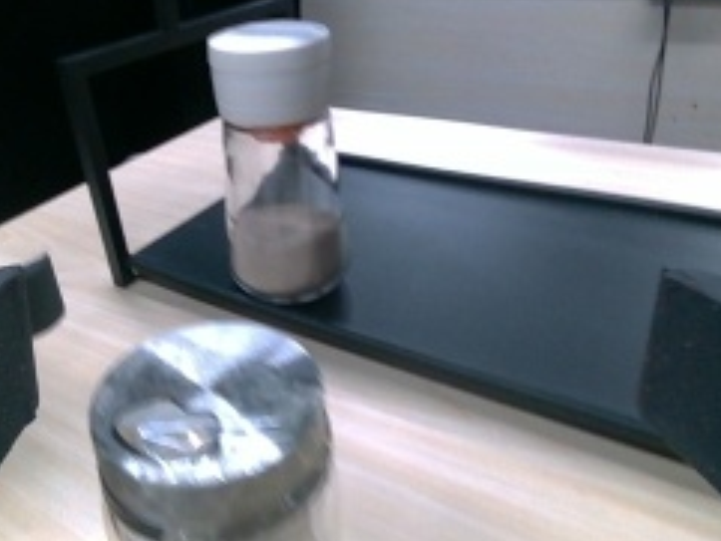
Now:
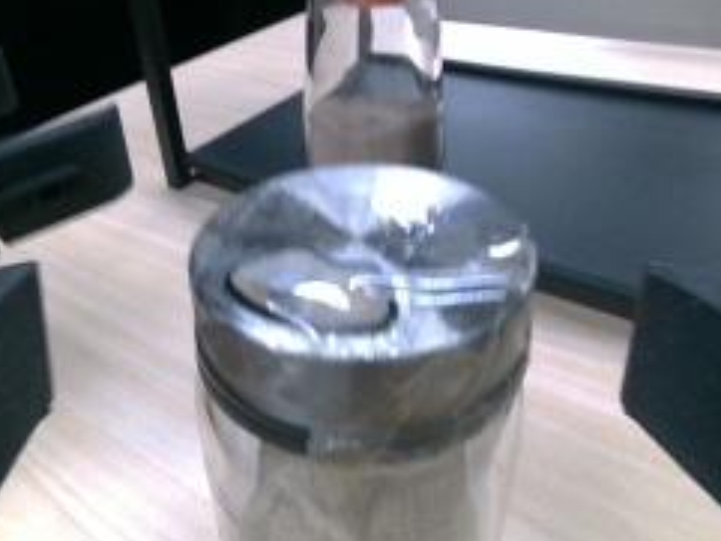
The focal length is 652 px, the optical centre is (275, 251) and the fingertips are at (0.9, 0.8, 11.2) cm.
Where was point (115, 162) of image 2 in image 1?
[48, 297]
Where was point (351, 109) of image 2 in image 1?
[266, 224]
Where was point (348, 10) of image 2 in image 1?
[255, 148]
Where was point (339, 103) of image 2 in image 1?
[255, 220]
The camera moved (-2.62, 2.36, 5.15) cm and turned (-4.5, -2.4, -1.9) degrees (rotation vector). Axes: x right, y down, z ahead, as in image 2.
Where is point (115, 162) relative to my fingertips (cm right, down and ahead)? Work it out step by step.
Same point in image 1: (48, 297)
Lens distortion: small
Corrected for the turn = (48, 297) rotated by (4.5, 2.4, 1.9) degrees = (78, 238)
Shift in y = 238 − 162 = 76 px
Pixels from centre = 238 − 251 = -13 px
Depth = (focal length × move down − pixels from centre × move ahead) ÷ shift = (652 × 2.36 − (-13) × 5.15) ÷ 76 = (1538.72 − (-66.95)) ÷ 76 = 1605.67 ÷ 76 = 21.1 cm
Right of the camera = (x − centre x) × depth ÷ focal length = (115 − 275) × 21.1 ÷ 652 = -5.2 cm
Down from the camera = (y − centre y) × depth ÷ focal length = (162 − 251) × 21.1 ÷ 652 = -2.9 cm
From the fingertips = (right, down, depth) − fingertips = (-5.2, -2.9, 21.1) − (0.9, 0.8, 11.2) = (-6.1, -3.7, 9.9) cm
If I closed now, would that point be between the fingertips? no
